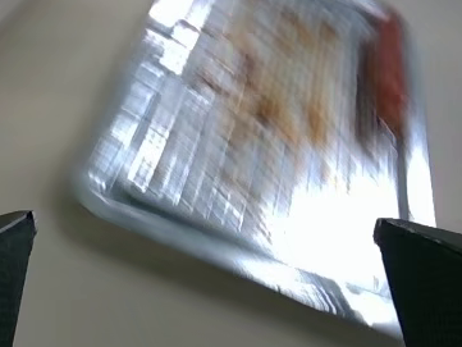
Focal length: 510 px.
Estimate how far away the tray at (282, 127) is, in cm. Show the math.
True size ≈ 14.7 cm
Edge pixels: (128, 62), (430, 191)
Size in the image = √((430 - 128)² + (191 - 62)²) = 328 px
Depth = focal length · true size / size in the image = 510 · 14.7 / 328 = 22.9 cm
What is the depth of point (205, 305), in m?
0.167
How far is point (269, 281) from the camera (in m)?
0.178
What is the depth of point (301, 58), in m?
0.258
